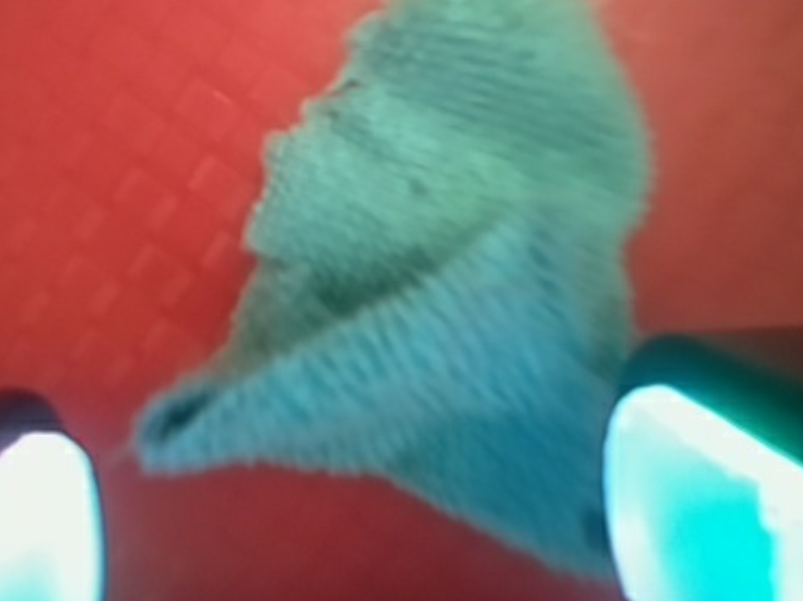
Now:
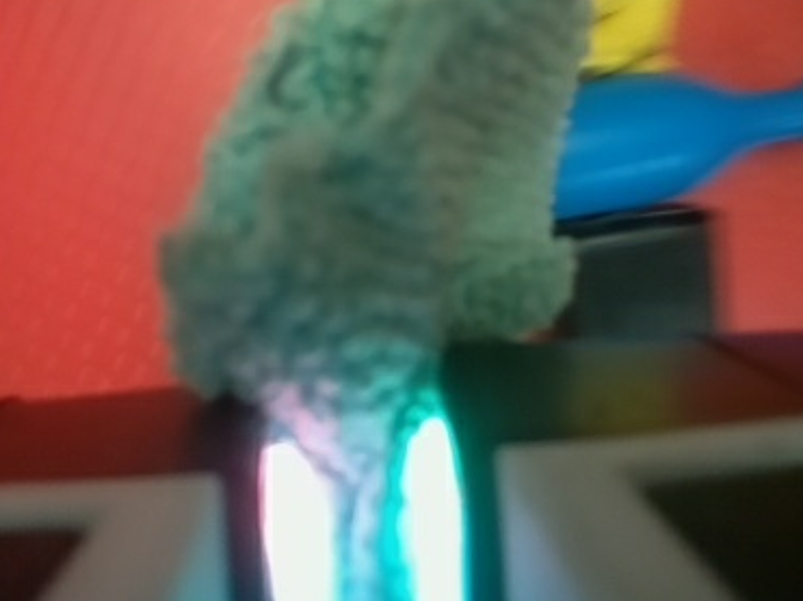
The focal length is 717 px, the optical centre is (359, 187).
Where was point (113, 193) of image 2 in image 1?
out of view
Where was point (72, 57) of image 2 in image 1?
out of view
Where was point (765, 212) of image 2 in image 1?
out of view
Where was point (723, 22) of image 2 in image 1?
out of view
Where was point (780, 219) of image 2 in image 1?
out of view
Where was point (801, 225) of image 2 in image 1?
out of view
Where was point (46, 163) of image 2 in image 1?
out of view
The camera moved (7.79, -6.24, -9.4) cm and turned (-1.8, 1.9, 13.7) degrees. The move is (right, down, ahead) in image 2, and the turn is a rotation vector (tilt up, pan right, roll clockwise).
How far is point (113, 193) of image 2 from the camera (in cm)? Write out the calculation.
Match in image 1: out of view, so can't triangulate
Depth by eye ≈ 19.1 cm
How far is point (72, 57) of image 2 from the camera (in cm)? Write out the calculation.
Match in image 1: out of view, so can't triangulate
Depth by eye ≈ 18.6 cm
